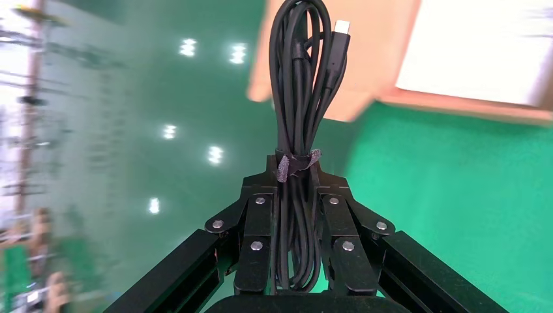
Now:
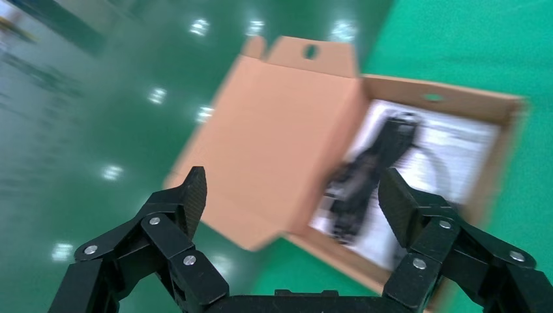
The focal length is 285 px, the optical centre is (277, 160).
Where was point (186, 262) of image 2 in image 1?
on the gripper
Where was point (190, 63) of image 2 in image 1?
out of view
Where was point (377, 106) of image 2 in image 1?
out of view
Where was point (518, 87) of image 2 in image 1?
out of view
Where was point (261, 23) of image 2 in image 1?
out of view
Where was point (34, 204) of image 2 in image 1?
[135, 150]
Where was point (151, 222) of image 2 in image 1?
on the gripper
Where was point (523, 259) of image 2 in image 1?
on the gripper
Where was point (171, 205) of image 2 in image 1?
on the gripper
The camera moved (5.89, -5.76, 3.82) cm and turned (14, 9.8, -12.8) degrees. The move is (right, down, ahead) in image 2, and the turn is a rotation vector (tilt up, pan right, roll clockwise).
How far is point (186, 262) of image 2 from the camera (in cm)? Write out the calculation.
In image 1: it moves with the camera, so can't triangulate
Depth ≈ 8.6 cm
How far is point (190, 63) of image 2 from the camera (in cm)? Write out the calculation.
In image 1: out of view, so can't triangulate
Depth ≈ 62.5 cm
